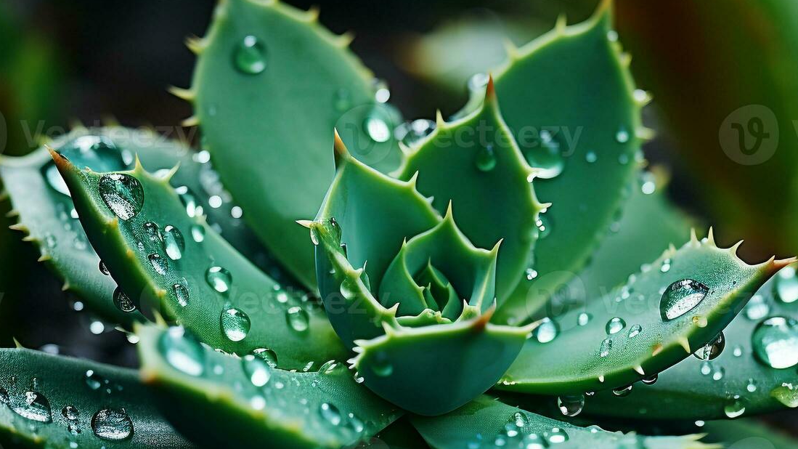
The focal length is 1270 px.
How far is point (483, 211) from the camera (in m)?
0.163
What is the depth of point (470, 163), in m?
0.161
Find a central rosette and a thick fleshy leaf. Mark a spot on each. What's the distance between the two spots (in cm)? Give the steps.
Central rosette: at (410, 291), depth ≈ 15.3 cm
Thick fleshy leaf: at (786, 347), depth ≈ 15.4 cm
Difference in the image plane ≈ 4.6 cm
Depth difference = 15.4 − 15.3 = 0.1 cm
Distance = √(difference in the image plane² + depth difference²) = √(4.6² + 0.1²) = 4.6 cm
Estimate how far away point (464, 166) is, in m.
0.161
